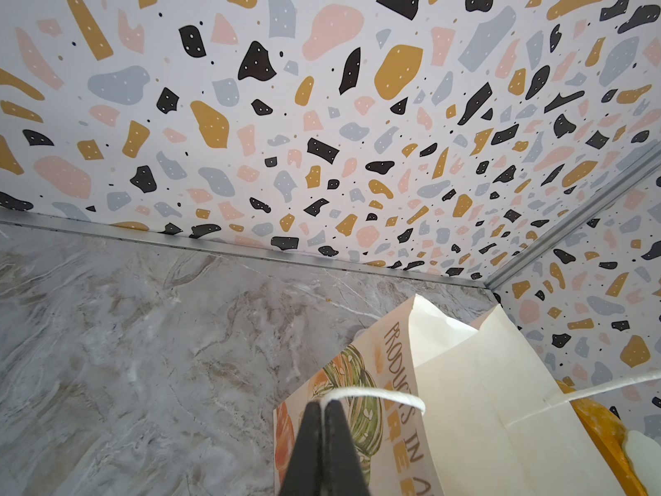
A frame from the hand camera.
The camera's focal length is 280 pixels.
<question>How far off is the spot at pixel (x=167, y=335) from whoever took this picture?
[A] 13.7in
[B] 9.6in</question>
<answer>[A] 13.7in</answer>
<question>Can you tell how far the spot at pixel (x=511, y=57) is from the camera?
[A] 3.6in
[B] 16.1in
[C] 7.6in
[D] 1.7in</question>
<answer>[B] 16.1in</answer>
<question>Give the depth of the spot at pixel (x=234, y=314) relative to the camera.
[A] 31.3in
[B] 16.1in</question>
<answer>[B] 16.1in</answer>
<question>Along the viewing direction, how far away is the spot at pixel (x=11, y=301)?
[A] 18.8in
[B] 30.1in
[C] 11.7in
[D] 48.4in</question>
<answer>[C] 11.7in</answer>
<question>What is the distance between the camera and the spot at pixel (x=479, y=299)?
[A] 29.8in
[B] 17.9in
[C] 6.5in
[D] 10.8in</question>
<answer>[A] 29.8in</answer>
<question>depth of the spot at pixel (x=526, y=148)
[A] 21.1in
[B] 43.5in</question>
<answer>[A] 21.1in</answer>
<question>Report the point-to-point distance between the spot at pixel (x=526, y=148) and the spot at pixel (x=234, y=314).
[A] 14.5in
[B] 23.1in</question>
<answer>[B] 23.1in</answer>
